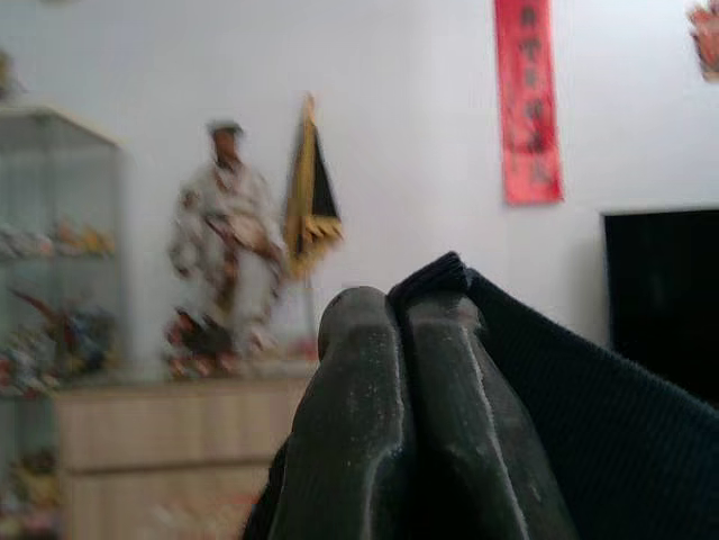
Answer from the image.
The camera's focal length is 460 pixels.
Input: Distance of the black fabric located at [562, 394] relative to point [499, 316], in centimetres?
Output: About 2.0 cm apart.
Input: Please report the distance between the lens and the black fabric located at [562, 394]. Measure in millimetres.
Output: Close to 79 mm.
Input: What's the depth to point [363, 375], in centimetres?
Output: Estimated at 6.1 cm.
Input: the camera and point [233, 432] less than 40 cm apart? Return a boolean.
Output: false
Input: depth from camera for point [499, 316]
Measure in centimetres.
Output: It's 9.4 cm away.
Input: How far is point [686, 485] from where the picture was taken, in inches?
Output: Roughly 2.7 in.
